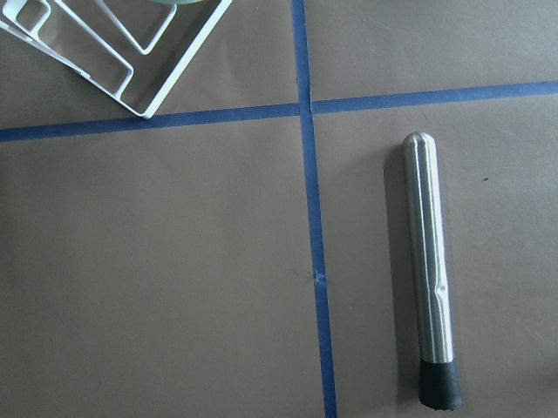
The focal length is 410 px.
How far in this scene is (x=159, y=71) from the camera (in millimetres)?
313

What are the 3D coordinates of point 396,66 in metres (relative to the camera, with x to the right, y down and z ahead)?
(0.090, -0.112, 0.313)

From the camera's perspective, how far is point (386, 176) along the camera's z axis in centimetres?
31.8

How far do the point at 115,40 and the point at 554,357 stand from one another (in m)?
0.429

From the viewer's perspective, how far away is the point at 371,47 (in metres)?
0.313

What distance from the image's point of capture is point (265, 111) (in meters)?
0.316

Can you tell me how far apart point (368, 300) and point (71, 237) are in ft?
0.791

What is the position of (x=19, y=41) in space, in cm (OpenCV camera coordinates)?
(-20.2, -13.2, 31.3)

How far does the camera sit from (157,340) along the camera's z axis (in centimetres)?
32.5

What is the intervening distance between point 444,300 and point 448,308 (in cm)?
1.3

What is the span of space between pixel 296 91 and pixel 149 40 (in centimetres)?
11.9

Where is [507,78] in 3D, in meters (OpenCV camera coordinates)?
(0.177, -0.103, 0.314)

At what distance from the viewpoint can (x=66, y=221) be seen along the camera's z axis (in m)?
0.320

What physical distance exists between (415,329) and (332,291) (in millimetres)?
73

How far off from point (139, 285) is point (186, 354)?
6.8 centimetres

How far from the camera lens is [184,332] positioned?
325mm

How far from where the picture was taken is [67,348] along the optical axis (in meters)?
0.325

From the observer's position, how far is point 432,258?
0.303 metres
